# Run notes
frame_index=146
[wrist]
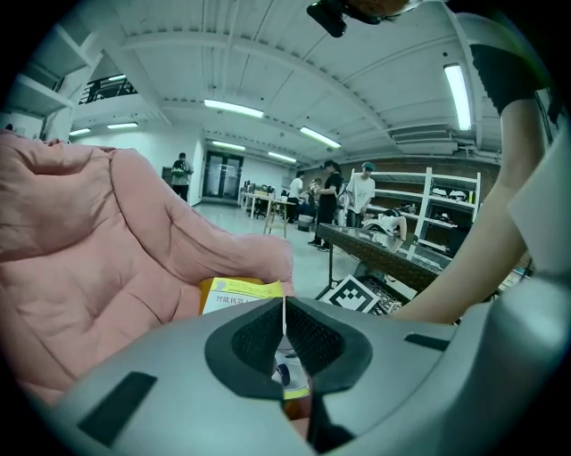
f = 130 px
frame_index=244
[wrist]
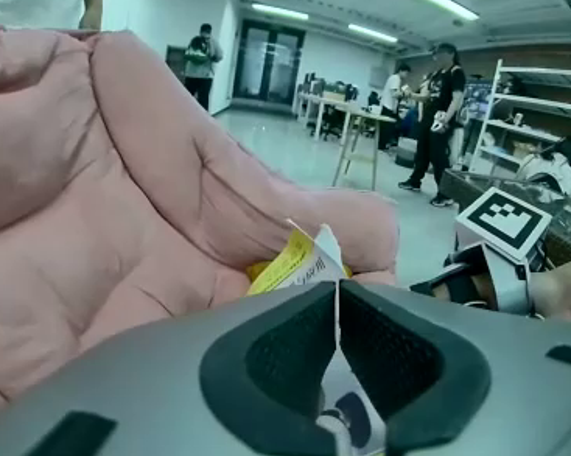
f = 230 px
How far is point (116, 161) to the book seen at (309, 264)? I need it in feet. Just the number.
1
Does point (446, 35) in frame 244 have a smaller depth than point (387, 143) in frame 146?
Nope.
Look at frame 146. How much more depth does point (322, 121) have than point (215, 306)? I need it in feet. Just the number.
8
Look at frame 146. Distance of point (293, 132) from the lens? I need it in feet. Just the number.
11
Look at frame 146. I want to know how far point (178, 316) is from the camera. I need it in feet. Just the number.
1
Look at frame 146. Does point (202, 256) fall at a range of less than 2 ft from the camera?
Yep.
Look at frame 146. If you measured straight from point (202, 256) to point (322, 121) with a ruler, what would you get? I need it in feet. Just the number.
13
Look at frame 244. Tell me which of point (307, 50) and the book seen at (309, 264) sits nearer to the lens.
book seen at (309, 264)
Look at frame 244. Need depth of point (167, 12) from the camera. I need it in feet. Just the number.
10
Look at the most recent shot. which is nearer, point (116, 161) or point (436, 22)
point (116, 161)
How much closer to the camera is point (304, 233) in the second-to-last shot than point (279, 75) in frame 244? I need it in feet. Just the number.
4
